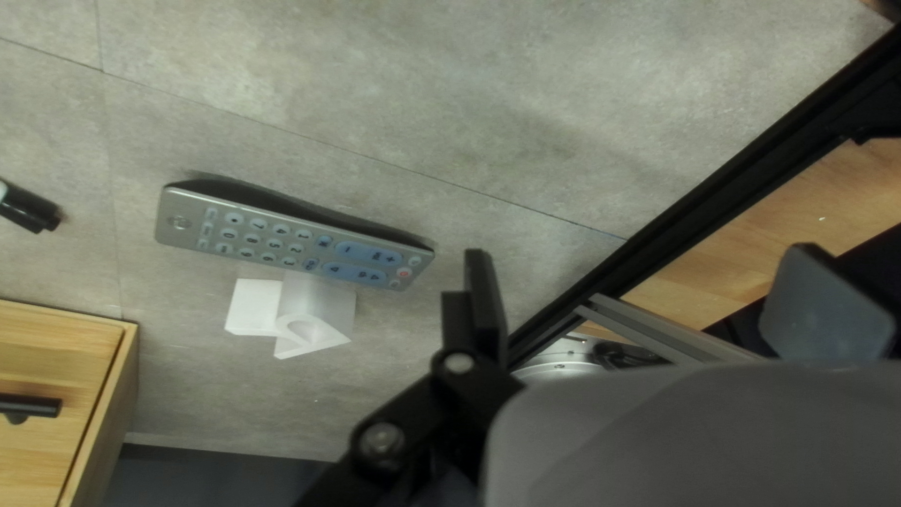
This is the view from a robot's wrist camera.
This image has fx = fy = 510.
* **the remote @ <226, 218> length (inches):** 6
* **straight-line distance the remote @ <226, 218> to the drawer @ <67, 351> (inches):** 8
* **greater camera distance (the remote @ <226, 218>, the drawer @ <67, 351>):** drawer
